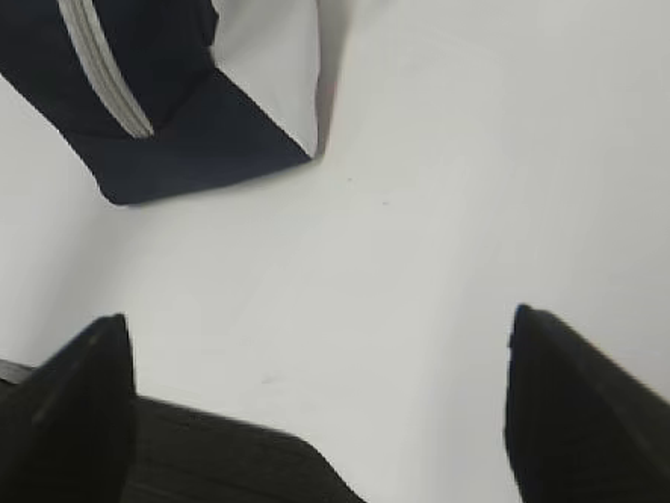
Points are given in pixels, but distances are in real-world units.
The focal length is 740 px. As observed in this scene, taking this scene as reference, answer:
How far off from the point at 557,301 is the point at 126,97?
0.244 metres

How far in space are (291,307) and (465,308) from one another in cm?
9.9

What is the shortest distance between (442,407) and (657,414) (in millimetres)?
308

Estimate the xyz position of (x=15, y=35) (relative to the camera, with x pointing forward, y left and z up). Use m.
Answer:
(0.330, 0.144, 0.098)

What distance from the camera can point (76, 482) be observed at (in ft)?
0.316

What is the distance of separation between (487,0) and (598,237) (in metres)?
0.182

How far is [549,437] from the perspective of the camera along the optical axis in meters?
0.103

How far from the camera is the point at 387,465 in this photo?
38.4cm

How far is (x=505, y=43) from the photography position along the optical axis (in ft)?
1.539

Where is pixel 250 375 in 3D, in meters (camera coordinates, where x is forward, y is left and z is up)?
(0.419, 0.047, -0.069)

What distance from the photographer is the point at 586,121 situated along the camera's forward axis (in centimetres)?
43.5

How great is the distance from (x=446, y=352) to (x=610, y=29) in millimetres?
227

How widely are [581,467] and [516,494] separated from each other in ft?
0.961

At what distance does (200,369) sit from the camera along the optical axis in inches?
16.80

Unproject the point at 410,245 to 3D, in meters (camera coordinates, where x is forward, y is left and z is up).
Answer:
(0.430, -0.044, 0.004)

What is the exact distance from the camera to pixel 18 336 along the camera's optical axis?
1.505 ft

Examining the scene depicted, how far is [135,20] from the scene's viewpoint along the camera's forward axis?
0.330 metres

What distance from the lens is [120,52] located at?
33.3cm
